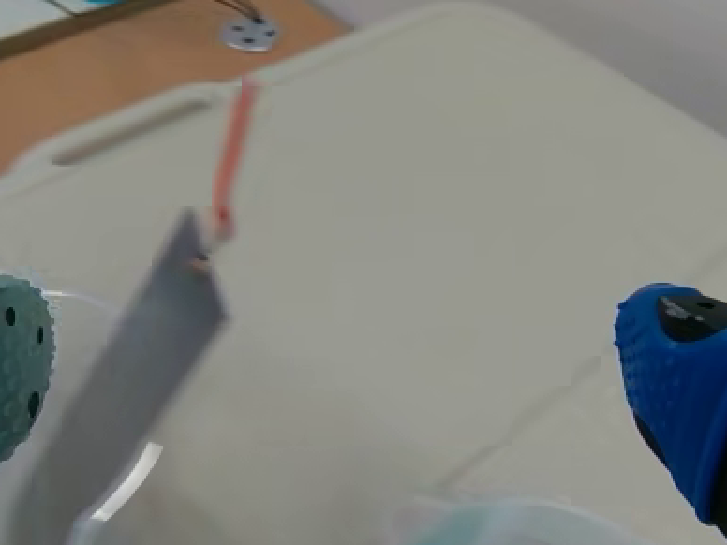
Between the point located at <139, 362> and the spot at <540, 208>, what's the distance (m)?
Approximately 0.249 m.

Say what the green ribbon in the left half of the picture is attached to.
The ribbon is red, not green, and it is attached to a flat grey strip.

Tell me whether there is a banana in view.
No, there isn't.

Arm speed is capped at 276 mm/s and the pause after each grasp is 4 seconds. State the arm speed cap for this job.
The arm speed is capped at 276 mm/s.

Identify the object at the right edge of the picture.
A textured blue gripper finger

Find the depth of the point located at <139, 362>. Answer in m.
Approximately 0.209 m.

